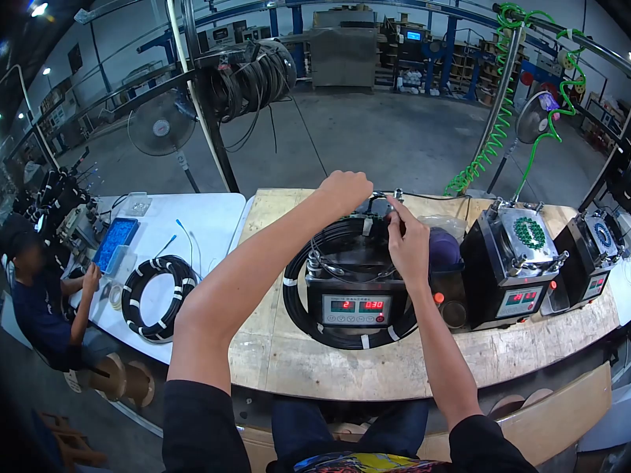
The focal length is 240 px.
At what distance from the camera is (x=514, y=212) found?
1.567 feet

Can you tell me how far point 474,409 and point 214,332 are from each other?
0.398 m

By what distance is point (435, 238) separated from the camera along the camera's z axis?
2.055 ft

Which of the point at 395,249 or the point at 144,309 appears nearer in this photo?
the point at 395,249

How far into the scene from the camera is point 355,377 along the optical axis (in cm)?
55.4

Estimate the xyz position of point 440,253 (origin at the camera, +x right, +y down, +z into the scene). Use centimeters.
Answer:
(35.7, 5.5, 63.0)

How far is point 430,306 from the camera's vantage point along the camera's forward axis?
359 millimetres

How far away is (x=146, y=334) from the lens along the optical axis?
1.890ft

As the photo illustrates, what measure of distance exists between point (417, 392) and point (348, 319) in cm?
29.4

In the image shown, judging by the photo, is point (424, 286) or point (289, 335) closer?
point (424, 286)

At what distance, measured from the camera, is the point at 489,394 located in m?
0.952

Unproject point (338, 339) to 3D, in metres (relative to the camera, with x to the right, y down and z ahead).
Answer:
(0.049, 0.235, 0.516)

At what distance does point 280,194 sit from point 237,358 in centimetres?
64.3

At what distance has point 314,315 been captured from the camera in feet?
1.748

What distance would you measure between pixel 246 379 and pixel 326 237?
1.522 ft

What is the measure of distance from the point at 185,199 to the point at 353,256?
949 mm

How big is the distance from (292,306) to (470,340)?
1.730ft

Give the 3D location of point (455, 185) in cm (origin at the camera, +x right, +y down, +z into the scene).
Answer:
(56.1, -20.1, 84.5)

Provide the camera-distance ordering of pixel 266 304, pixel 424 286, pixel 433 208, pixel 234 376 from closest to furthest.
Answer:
pixel 424 286, pixel 234 376, pixel 266 304, pixel 433 208

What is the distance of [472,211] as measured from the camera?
2.730 ft

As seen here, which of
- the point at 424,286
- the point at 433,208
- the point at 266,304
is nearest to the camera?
the point at 424,286

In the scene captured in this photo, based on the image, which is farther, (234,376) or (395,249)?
(234,376)

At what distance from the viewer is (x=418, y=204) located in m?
0.881
